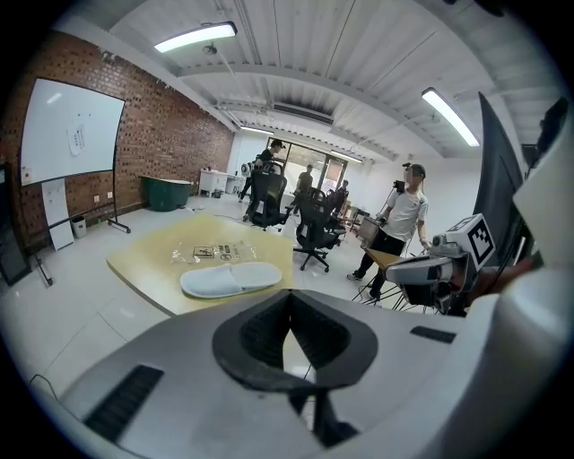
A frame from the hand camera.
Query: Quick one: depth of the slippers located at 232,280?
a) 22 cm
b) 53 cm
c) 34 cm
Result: c
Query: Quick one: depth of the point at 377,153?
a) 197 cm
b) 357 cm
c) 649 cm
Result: b
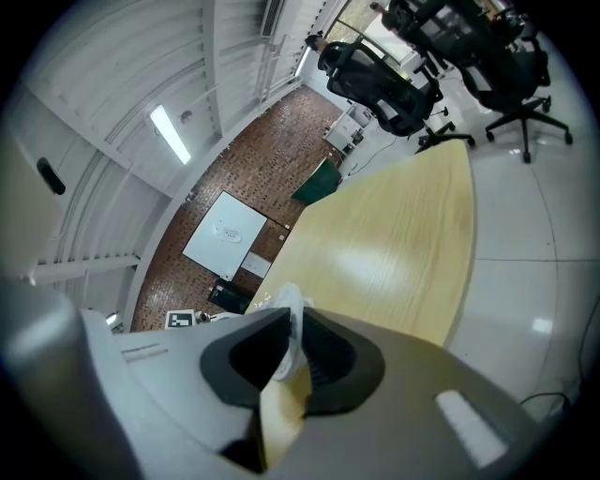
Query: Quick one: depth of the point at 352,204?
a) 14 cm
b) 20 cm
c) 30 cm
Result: c
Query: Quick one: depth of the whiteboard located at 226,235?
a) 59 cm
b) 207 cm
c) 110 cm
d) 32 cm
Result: b
